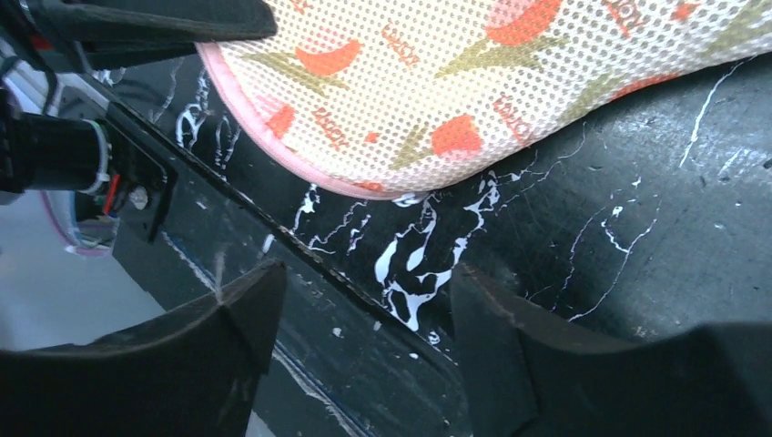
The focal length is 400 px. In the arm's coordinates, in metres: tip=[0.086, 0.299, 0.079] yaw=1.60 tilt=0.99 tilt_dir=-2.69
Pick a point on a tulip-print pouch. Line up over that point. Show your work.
Tulip-print pouch: pixel (395, 91)
Where the gripper would land: (436, 255)
Offset right in the picture ~ 0.003 m
Offset up in the picture ~ 0.072 m
Picture right, in the arm's axes = (cos(yaw), sin(yaw)) = (cos(1.60), sin(1.60)) = (-0.029, 1.000)
Picture up, in the arm's axes = (-sin(yaw), cos(yaw)) = (-1.000, -0.029)
Move = offset right * picture right + offset up * picture up = 0.003 * (-0.029, 1.000) + 0.072 * (-1.000, -0.029) = (-0.072, 0.001) m
Target = tip + move = (0.086, 0.299) + (-0.072, 0.001) = (0.014, 0.300) m
Length of the move = sqrt((-0.072)**2 + 0.001**2) = 0.072 m
Already lined up (within 0.02 m)? 0.072 >= 0.02, so no
